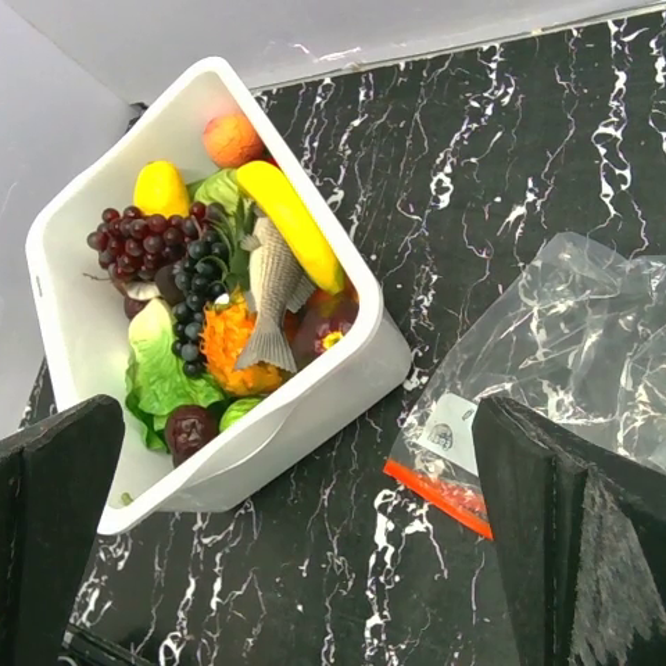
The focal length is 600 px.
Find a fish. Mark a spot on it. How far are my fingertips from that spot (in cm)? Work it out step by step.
Where the fingertips would meet: at (296, 408), depth ≈ 14.9 cm
Fish: at (282, 285), depth ≈ 54.0 cm
Forward = object depth - fingertip depth = 54.0 - 14.9 = 39.1 cm
Right of the fingertips ≈ -3.4 cm
Down from the fingertips ≈ -6.6 cm
Distance = √(forward² + right² + down²) = √(39.1² + (-3.4)² + (-6.6)²) = 39.8 cm
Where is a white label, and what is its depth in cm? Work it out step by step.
Position in the image: (444, 437)
Opposite edges: (446, 458), (475, 404)
Size in pixels = √((475 - 446)² + (458 - 404)²) = 61 px
True size ≈ 5.0 cm
Depth = focal length × true size / size in pixels = 600 × 5.0 / 61 = 49.2 cm
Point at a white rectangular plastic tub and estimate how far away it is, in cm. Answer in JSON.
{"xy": [301, 405], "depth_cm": 47.2}
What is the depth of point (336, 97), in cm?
74.2
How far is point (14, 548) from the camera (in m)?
0.095
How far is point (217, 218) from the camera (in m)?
0.621
